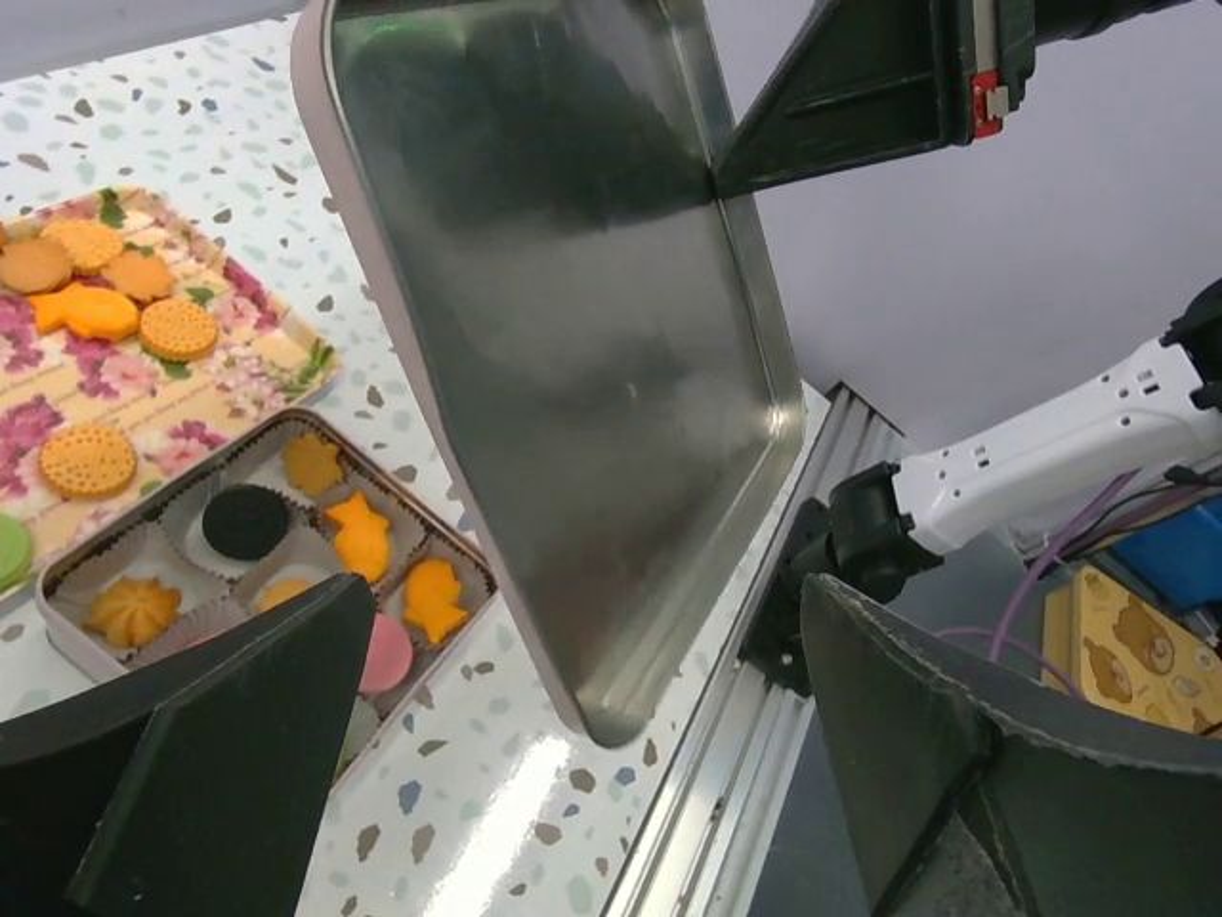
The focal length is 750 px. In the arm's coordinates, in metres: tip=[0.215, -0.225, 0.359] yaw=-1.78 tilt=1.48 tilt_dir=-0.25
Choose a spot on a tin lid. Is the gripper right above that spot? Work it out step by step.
Tin lid: at (583, 316)
Spot straight below the gripper: (522, 648)
Offset right in the picture: about 0.000 m
Offset up in the picture: about 0.085 m
Picture right, in the arm's axes = (cos(yaw), sin(yaw)) = (cos(-1.78), sin(-1.78)) = (-0.208, -0.978)
Picture up, in the arm's axes = (-sin(yaw), cos(yaw)) = (0.978, -0.208)
Move = offset right * picture right + offset up * picture up = 0.000 * (-0.208, -0.978) + 0.085 * (0.978, -0.208) = (0.083, -0.018) m
Goal = tip + move = (0.215, -0.225) + (0.083, -0.018) = (0.298, -0.243) m
Length of the move = sqrt(0.083^2 + (-0.018)^2) = 0.085 m
Lined up (within 0.02 m)? 0.085 >= 0.02, so no
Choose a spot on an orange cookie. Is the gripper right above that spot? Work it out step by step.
Orange cookie: at (86, 463)
Spot straight below the gripper: (522, 648)
Offset right in the picture: about -0.180 m
Offset up in the picture: about 0.188 m
Picture right, in the arm's axes = (cos(yaw), sin(yaw)) = (cos(-1.78), sin(-1.78)) = (-0.208, -0.978)
Picture up, in the arm's axes = (-sin(yaw), cos(yaw)) = (0.978, -0.208)
Move = offset right * picture right + offset up * picture up = -0.180 * (-0.208, -0.978) + 0.188 * (0.978, -0.208) = (0.221, 0.137) m
Goal = tip + move = (0.215, -0.225) + (0.221, 0.137) = (0.436, -0.088) m
Length of the move = sqrt(0.221^2 + 0.137^2) = 0.260 m
Lined up (within 0.02 m)? 0.260 >= 0.02, so no
